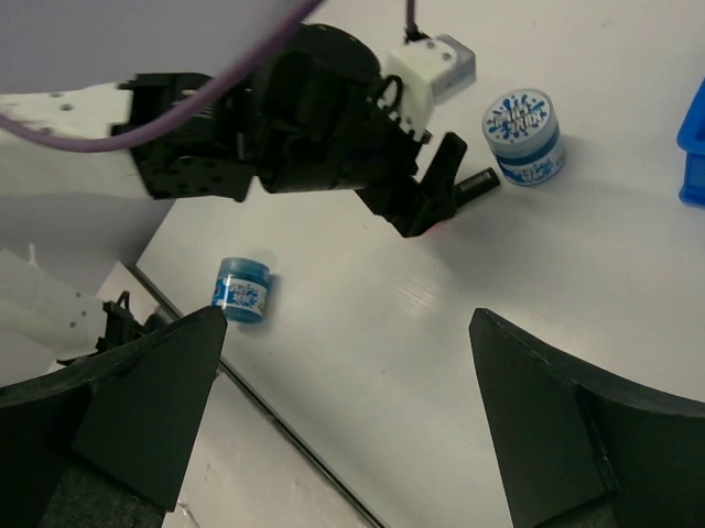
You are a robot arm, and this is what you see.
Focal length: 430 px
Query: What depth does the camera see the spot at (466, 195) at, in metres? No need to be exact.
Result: 0.45m or so.
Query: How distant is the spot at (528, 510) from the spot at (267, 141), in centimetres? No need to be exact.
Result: 25cm
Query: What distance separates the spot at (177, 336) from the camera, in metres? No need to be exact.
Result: The depth is 0.11m.
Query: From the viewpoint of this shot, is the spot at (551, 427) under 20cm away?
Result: yes
